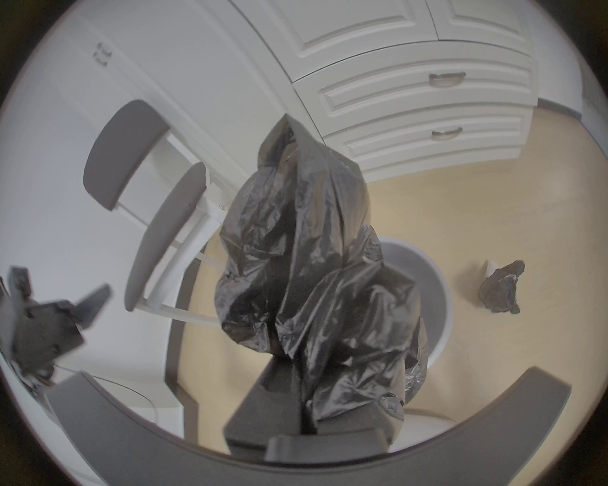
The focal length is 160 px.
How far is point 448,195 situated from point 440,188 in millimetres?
38

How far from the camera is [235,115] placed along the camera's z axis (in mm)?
406

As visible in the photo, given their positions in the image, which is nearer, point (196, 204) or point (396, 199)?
point (196, 204)

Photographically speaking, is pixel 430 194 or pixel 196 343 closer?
pixel 430 194

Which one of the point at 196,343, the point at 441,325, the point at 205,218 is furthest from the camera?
the point at 196,343

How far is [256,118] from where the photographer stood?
1.366 feet

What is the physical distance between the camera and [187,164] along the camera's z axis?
559 millimetres

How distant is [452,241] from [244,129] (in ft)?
2.396

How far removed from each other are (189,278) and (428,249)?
1.255 metres

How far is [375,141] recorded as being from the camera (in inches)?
17.64

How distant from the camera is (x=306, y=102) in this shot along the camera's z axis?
36.4 centimetres

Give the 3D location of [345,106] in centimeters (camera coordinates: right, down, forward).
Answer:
(11.4, -37.5, 36.2)

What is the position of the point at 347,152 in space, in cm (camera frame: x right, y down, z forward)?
(14.9, -30.9, 50.6)

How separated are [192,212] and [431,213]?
2.099ft

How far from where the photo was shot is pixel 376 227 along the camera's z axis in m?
0.524

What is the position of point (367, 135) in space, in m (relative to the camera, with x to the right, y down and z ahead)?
(0.199, -0.336, 0.437)

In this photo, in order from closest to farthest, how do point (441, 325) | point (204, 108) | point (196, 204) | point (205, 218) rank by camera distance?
point (441, 325), point (196, 204), point (205, 218), point (204, 108)

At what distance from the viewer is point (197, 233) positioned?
0.979ft

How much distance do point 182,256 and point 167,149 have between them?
0.542 meters

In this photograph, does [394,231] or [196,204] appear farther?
[394,231]

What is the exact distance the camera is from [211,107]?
0.372m

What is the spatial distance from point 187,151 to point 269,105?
12.82 inches

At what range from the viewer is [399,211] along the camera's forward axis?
50.5 cm
